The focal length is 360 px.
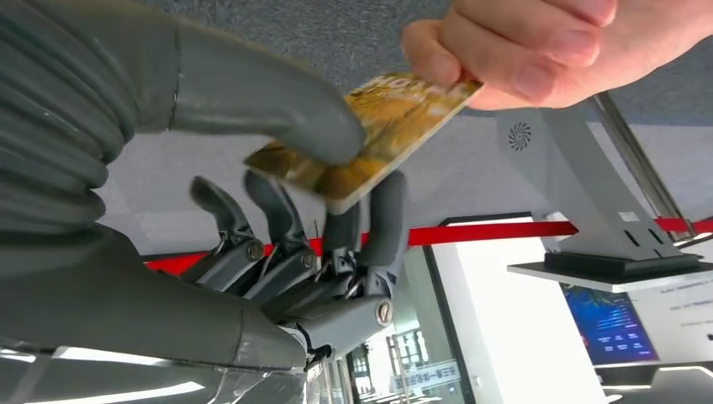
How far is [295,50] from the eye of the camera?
4.348 feet
